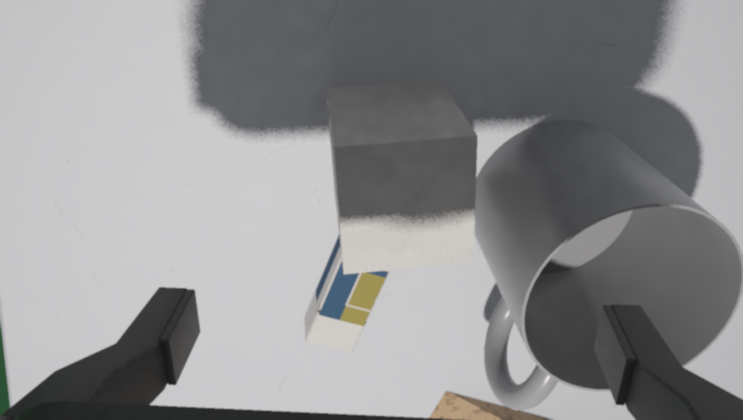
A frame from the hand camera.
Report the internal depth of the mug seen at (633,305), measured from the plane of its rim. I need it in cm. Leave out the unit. 7.4
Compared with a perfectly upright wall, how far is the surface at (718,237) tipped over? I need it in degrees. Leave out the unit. 0
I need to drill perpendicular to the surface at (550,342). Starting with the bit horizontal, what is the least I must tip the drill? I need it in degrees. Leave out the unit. 0
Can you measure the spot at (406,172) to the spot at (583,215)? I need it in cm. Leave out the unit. 5.7
